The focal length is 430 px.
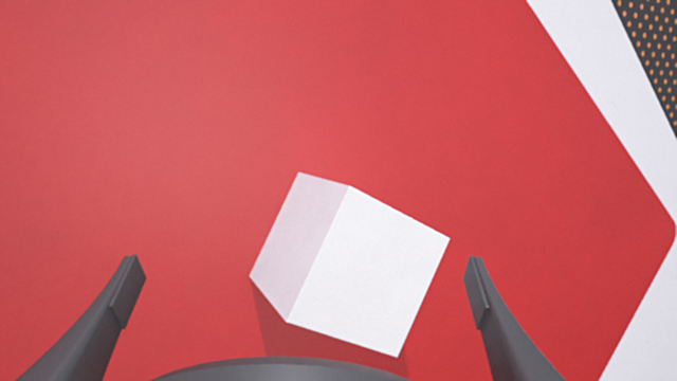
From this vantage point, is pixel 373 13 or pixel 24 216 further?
pixel 373 13

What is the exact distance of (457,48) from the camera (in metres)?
0.220

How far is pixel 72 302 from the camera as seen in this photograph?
16.0 centimetres

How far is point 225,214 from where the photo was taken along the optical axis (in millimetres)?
180

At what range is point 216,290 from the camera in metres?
0.183

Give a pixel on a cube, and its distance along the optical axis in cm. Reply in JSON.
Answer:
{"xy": [347, 265], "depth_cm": 15.1}

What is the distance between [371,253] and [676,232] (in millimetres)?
305

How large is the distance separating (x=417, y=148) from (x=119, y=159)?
0.440ft

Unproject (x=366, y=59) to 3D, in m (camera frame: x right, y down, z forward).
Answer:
(0.013, -0.060, 0.199)

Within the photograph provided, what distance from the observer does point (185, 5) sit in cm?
16.3

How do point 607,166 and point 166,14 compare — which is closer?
point 166,14

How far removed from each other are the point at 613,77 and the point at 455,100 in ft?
0.427

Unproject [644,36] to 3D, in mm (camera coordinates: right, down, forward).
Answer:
(1017, -511, 1438)

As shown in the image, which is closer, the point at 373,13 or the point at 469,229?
the point at 373,13

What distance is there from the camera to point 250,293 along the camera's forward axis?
189 millimetres

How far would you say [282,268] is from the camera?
0.536 feet

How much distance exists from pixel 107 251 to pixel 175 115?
57 millimetres

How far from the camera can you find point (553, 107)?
256mm
